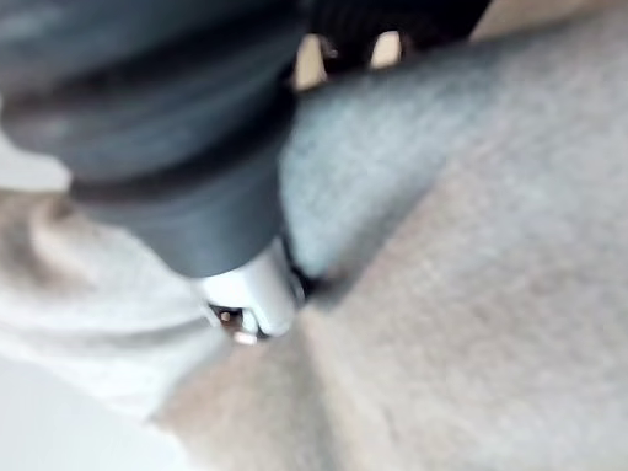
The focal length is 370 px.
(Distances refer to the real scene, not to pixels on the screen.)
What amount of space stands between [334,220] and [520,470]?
0.057 meters

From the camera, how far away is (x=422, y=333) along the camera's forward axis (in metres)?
0.077

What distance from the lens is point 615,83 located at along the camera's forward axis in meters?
0.062

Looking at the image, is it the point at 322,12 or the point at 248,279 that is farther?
the point at 322,12

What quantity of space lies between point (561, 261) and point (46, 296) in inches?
4.56

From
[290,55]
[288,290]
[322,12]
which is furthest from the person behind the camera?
[322,12]

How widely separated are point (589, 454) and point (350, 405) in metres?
0.044

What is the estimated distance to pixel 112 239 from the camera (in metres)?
0.087

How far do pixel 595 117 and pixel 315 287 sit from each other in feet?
0.204

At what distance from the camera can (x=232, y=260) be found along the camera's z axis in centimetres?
7.5

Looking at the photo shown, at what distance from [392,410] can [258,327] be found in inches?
1.36

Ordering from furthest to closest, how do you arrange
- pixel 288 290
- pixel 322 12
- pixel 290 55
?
pixel 322 12 → pixel 288 290 → pixel 290 55

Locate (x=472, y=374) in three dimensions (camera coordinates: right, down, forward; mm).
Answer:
(29, 26, 71)

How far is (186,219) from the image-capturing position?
0.064 metres

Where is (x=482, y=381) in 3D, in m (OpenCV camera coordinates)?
(0.030, 0.027, 0.070)

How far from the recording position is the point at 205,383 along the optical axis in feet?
0.361

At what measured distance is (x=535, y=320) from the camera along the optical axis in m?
0.071

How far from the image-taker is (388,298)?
0.081 metres

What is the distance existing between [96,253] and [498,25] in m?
0.109

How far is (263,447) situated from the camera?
0.097 meters

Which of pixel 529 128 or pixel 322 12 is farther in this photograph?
pixel 322 12

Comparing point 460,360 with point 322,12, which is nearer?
point 460,360

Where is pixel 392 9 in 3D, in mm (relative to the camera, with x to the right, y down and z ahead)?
(39, -113, 188)
